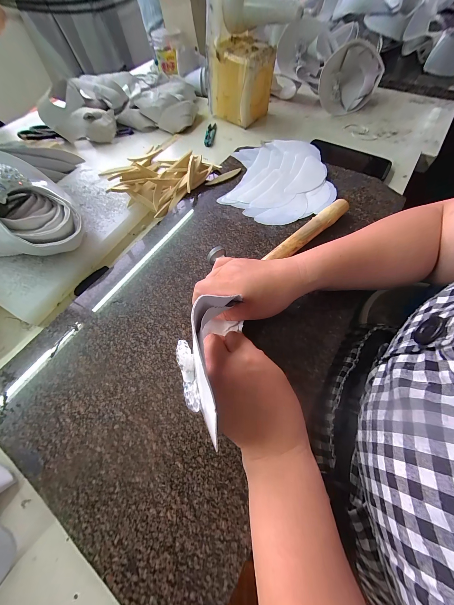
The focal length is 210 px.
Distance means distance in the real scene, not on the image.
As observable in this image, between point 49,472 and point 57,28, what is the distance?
2.31 metres

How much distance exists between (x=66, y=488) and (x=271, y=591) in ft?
0.67

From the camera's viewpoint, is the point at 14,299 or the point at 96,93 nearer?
the point at 14,299

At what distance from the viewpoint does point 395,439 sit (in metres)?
0.14

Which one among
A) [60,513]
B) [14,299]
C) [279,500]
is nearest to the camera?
[279,500]

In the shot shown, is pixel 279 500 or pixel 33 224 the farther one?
pixel 33 224

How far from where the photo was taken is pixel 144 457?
216mm

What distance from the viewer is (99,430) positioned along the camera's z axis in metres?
0.23

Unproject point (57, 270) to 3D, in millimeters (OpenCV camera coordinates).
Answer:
(-263, -50, 322)

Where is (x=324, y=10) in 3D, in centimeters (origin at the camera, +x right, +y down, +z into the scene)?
(39.2, -117.1, 83.0)

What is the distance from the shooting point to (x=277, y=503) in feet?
0.47

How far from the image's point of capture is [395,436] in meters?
0.14

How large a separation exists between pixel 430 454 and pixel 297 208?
0.35 meters

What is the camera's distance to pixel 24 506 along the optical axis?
216mm

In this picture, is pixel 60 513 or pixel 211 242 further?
pixel 211 242

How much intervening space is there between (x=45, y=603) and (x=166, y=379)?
209 mm

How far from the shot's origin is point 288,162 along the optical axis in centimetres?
42.3

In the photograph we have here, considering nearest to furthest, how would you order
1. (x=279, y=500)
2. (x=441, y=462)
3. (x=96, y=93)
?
(x=441, y=462), (x=279, y=500), (x=96, y=93)

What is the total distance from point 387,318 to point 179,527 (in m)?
0.52

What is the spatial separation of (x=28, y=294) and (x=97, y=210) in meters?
0.18

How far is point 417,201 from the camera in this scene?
2.552ft

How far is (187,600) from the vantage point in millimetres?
172

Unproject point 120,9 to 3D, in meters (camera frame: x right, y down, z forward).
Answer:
(-0.663, -1.821, 1.290)
